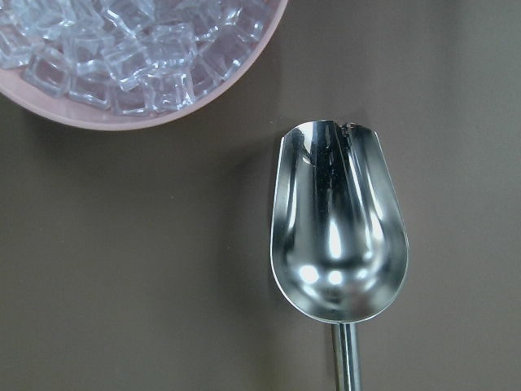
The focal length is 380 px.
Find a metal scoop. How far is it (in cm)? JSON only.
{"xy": [339, 236], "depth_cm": 28.3}
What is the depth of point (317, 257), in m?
0.283
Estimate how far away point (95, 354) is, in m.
0.322
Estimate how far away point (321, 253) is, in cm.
28.3
